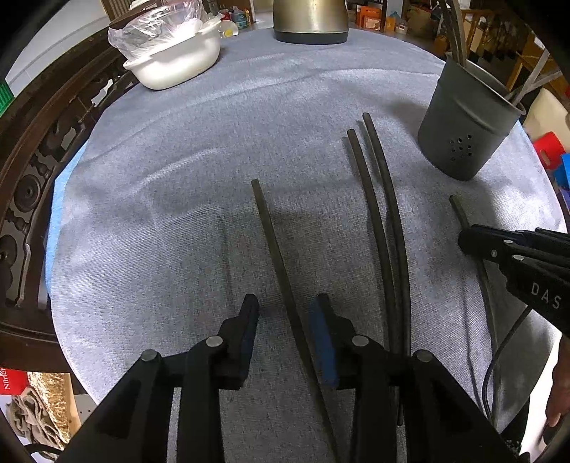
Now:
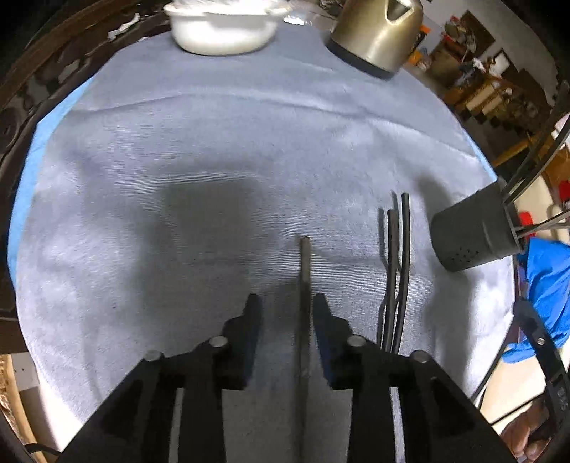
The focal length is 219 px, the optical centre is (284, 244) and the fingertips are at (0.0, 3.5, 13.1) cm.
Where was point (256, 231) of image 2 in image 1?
[216, 188]
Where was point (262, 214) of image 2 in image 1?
[221, 175]
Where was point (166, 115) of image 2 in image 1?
[145, 138]
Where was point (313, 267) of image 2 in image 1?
[267, 201]
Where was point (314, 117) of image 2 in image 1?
[263, 92]
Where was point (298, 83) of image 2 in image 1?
[248, 74]
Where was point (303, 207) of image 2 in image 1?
[259, 158]
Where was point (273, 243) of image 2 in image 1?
[233, 193]
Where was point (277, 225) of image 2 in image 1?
[235, 179]
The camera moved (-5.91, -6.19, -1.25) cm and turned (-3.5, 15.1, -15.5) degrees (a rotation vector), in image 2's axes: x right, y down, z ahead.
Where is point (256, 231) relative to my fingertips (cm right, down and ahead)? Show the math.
In image 1: (216, 188)
Lens distortion: small
Corrected for the turn = (216, 188) rotated by (3.5, -15.1, 15.5) degrees = (167, 139)
Parallax in y = 139 - 231 = -92 px
Pixels from centre = 139 - 244 = -105 px
Depth = (focal length · move down - pixels from centre · move ahead) / parallax = (219 · (-6.19) - (-105) · (-1.25)) / (-92) = (-1355.61 - 131.25) / (-92) = -1486.86 / (-92) = 16.2 cm
Right of the camera = (x - centre x) · depth / focal length = (256 - 284) · 16.2 / 219 = -2.1 cm
Down from the camera = (y - centre y) · depth / focal length = (231 - 244) · 16.2 / 219 = -1.0 cm
Offset = (right, down, depth) - fingertips = (-2.1, -1.0, 16.2) - (0.0, 3.5, 13.1) = (-2.1, -4.5, 3.1) cm
Between the fingers? no
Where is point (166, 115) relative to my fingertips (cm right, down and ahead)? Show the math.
In image 1: (145, 138)
Lens distortion: too large to triangulate
Depth ≈ 16.3 cm
Right of the camera ≈ -11.5 cm
Down from the camera ≈ -12.6 cm
Offset = (right, down, depth) - fingertips = (-11.5, -12.6, 16.3) - (0.0, 3.5, 13.1) = (-11.5, -16.1, 3.2) cm
Between the fingers? no
